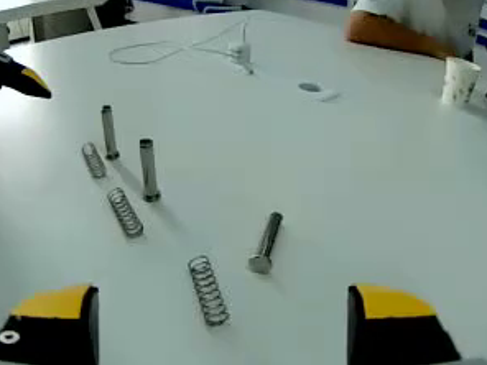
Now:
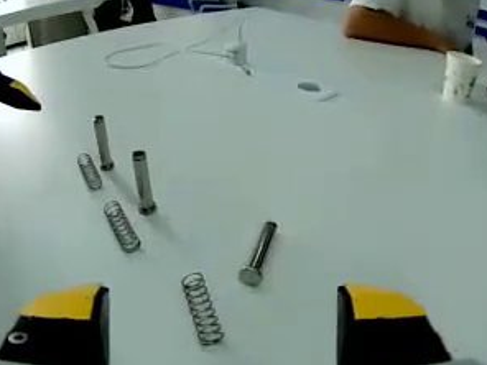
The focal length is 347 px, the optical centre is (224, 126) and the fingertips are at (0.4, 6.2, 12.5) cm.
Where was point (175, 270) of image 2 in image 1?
[179, 254]
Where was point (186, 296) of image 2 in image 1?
[192, 279]
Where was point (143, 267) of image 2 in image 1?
[146, 251]
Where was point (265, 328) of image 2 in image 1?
[272, 317]
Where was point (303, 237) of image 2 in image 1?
[308, 231]
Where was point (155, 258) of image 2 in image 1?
[158, 243]
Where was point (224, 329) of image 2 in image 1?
[230, 311]
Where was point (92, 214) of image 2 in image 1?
[96, 200]
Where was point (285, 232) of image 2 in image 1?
[290, 225]
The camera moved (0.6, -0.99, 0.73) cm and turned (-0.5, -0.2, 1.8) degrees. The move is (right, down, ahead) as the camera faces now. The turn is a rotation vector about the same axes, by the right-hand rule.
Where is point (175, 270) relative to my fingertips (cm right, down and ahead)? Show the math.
In image 1: (179, 254)
Lens distortion: too large to triangulate
Estimated depth ≈ 23.7 cm
Right of the camera ≈ -3.6 cm
Down from the camera ≈ 10.6 cm
Offset = (right, down, depth) - fingertips = (-3.6, 10.6, 23.7) - (0.4, 6.2, 12.5) = (-4.0, 4.4, 11.2) cm
Between the fingers? no
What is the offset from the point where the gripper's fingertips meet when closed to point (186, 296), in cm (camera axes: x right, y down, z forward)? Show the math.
In image 1: (192, 279)
Lens distortion: too large to triangulate
Estimated depth ≈ 21.6 cm
Right of the camera ≈ -2.6 cm
Down from the camera ≈ 11.7 cm
Offset = (right, down, depth) - fingertips = (-2.6, 11.7, 21.6) - (0.4, 6.2, 12.5) = (-3.0, 5.5, 9.1) cm
Between the fingers? no
